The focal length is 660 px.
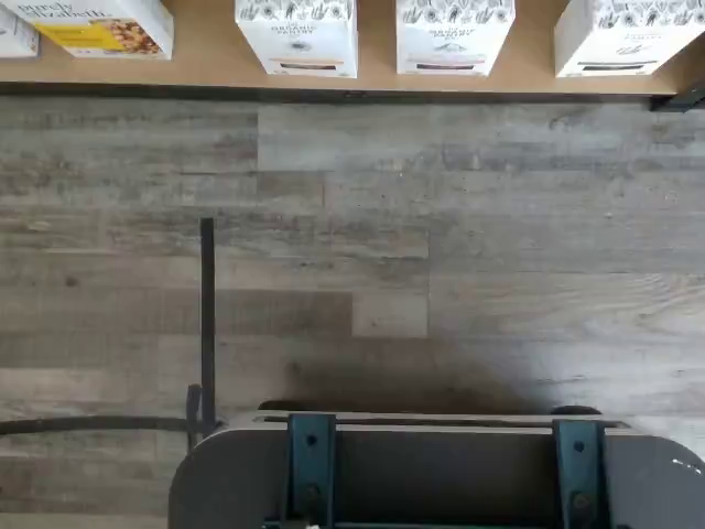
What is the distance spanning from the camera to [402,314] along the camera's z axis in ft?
3.072

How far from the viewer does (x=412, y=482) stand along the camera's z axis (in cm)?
62.2

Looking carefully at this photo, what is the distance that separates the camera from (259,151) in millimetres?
953

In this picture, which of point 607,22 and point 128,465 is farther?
point 128,465

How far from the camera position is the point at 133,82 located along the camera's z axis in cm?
89.0

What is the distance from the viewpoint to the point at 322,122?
0.951 metres

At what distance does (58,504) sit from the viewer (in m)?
0.952

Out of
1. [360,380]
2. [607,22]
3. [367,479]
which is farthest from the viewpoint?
[360,380]

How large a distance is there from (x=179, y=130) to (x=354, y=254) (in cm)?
30.9

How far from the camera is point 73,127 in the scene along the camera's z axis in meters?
0.968

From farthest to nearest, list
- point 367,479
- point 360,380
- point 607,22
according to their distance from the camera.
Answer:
point 360,380
point 607,22
point 367,479

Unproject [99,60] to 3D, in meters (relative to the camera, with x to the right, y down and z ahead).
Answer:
(-0.348, -0.287, 0.888)

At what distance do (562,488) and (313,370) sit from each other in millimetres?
434

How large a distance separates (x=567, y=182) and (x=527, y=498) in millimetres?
480

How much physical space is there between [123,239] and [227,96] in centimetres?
25.4

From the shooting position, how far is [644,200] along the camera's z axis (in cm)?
92.6

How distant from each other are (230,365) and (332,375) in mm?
146

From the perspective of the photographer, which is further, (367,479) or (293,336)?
(293,336)

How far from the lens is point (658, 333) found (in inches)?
36.29

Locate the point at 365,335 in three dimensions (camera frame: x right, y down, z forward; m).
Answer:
(0.005, 0.083, 0.938)

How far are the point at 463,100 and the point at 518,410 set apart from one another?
0.439 meters

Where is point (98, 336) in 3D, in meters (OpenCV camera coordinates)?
(-0.378, 0.086, 0.958)

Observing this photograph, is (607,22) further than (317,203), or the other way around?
(317,203)
